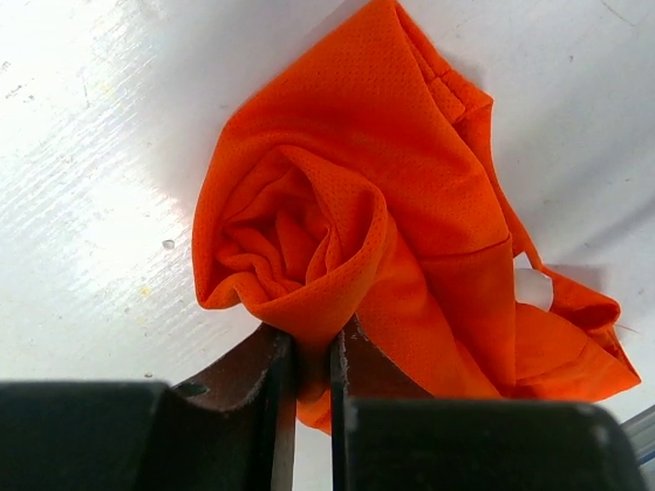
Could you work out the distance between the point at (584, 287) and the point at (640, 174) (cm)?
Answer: 5.6 cm
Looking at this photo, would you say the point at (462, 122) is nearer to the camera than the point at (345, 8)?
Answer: no
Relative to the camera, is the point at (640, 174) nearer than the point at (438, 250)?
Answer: no
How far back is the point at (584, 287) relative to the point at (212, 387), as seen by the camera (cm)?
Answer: 13.8 cm
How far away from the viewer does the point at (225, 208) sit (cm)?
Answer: 14.5 cm
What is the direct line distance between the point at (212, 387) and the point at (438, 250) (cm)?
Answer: 10.9 cm
